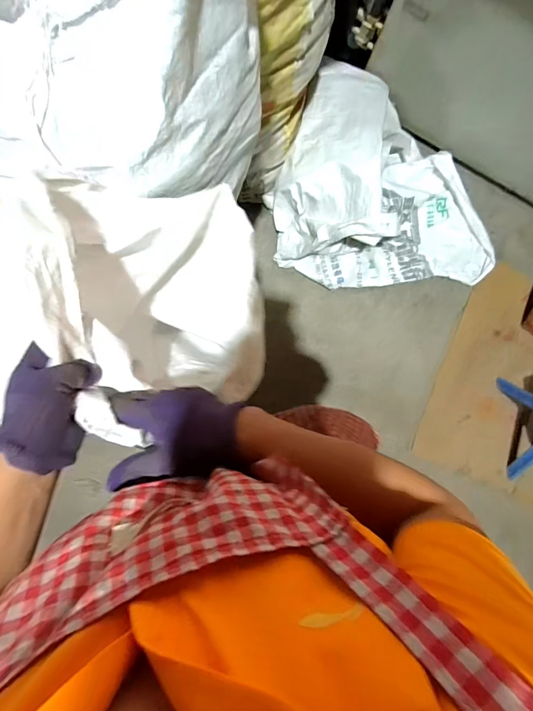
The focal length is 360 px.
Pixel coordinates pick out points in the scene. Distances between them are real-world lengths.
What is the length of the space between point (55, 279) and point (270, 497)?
27.1cm

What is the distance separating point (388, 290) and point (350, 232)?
347 millimetres

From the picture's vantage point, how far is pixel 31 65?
0.407 m

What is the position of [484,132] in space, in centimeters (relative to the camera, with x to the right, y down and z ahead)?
(70.0, -71.7, 116.6)

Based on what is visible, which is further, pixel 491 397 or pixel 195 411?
pixel 491 397

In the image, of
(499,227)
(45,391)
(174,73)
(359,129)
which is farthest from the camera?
(499,227)

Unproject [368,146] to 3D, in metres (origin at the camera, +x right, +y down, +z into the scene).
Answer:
(0.286, -0.588, 1.019)

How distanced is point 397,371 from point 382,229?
1.504ft

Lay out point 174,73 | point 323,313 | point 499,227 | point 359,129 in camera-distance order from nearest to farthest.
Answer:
point 174,73, point 359,129, point 323,313, point 499,227

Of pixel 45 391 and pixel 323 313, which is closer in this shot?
pixel 45 391

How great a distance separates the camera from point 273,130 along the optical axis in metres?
0.991

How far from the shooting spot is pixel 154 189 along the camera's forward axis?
20.56 inches

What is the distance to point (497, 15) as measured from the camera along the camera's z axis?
882 millimetres

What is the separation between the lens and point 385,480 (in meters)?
0.307

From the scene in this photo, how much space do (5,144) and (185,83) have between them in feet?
0.771

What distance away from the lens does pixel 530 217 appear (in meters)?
1.322

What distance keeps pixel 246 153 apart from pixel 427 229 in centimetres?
90.8

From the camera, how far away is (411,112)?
4.009 feet

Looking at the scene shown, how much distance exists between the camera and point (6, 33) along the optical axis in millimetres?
390

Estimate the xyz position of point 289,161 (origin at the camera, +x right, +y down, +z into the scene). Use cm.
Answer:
(7.1, -59.0, 110.1)

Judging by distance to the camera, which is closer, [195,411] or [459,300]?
[195,411]

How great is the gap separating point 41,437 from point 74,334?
9.8 cm

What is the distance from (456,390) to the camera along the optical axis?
51.32 inches
